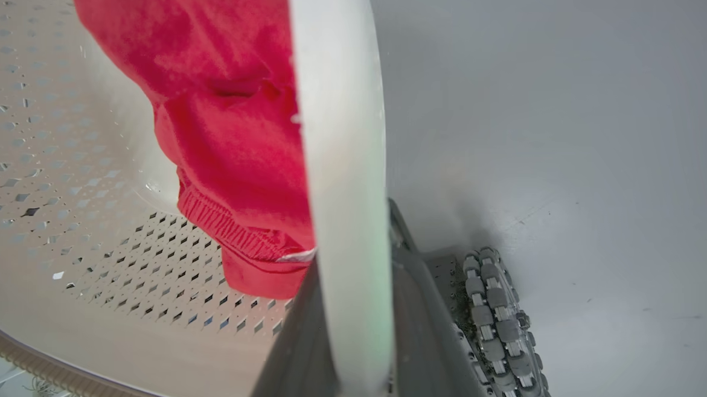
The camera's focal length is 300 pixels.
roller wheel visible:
1
